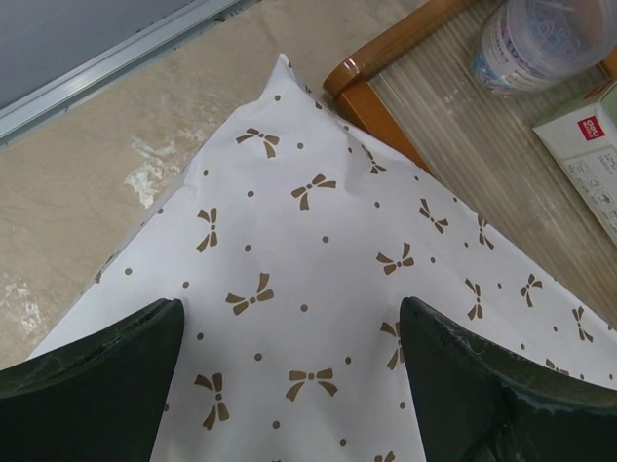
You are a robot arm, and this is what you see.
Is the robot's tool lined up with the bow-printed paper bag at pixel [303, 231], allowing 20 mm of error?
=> yes
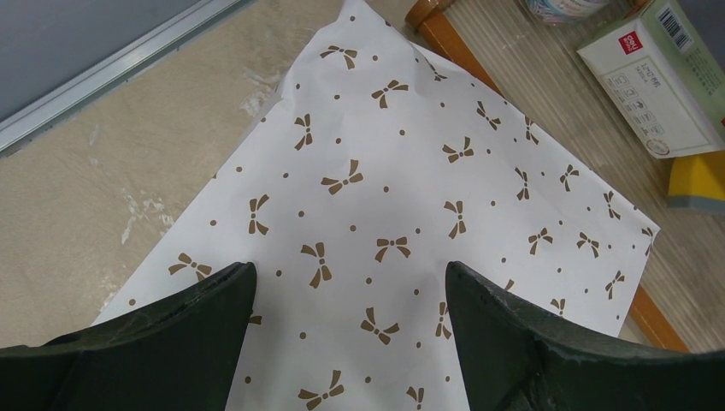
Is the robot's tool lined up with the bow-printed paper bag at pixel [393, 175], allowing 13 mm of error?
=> no
